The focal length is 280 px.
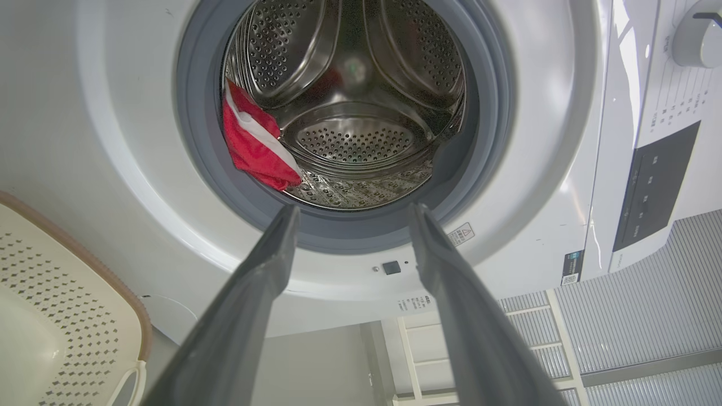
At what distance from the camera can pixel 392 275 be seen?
0.413m

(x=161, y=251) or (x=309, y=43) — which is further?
(x=309, y=43)

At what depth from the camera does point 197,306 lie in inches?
17.49

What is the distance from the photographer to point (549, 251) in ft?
1.159

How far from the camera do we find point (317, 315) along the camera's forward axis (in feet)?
1.464

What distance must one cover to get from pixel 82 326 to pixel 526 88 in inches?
24.65

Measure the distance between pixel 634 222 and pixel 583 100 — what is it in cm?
20.0

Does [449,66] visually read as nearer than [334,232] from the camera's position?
No

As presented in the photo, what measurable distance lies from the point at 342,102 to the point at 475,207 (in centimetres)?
43.2

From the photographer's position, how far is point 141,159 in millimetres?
321

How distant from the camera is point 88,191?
0.326 meters

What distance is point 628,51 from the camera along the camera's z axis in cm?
22.9

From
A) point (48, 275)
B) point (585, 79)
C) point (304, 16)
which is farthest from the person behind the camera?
point (304, 16)

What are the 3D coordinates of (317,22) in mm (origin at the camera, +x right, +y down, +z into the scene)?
(-86, -364, 573)

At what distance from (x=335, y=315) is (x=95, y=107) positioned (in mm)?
402

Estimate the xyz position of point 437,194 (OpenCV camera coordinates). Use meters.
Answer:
(0.103, -0.003, 0.361)

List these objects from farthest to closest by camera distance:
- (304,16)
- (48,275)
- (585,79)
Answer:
(304,16) → (48,275) → (585,79)

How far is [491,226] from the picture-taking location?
35.5 cm

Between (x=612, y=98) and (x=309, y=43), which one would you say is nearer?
(x=612, y=98)

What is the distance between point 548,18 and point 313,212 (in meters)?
0.349

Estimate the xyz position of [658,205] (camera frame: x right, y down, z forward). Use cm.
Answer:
(37.2, 1.1, 32.7)

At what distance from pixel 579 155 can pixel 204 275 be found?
493mm

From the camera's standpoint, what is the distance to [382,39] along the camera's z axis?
576 millimetres
